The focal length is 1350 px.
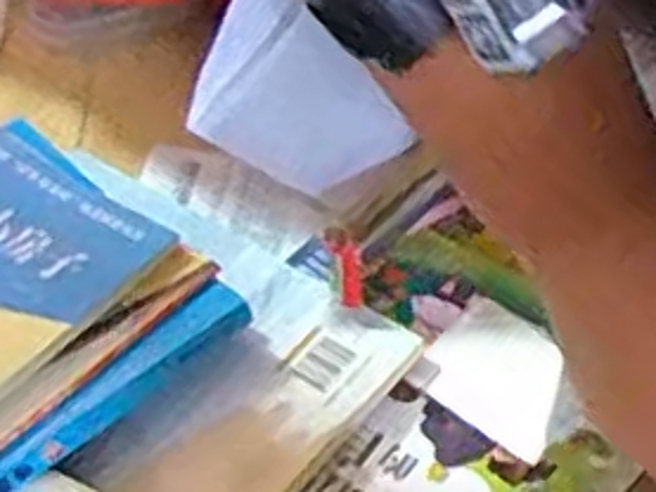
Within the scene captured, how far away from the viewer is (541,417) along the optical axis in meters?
0.549

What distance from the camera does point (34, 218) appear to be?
23.02 inches

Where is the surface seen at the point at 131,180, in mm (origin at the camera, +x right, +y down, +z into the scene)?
(-94, -31, 652)

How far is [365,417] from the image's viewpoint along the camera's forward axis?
553 mm

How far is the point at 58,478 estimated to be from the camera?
512 mm

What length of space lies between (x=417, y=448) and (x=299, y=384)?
5.5cm

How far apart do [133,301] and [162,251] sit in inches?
1.02

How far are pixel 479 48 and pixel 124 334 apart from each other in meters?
0.243

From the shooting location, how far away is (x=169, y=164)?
668 mm

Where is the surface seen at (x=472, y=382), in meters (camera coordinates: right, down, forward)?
(0.061, 0.058, 0.568)

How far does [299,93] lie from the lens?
575mm

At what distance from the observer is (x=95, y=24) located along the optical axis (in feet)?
2.352

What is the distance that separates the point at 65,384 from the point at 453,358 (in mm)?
163

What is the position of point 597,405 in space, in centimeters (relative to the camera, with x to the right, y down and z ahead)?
(9.7, 5.8, 48.0)

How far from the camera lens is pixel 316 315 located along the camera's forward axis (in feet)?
1.891

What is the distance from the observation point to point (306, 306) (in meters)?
0.587

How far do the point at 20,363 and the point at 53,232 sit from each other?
2.82 inches
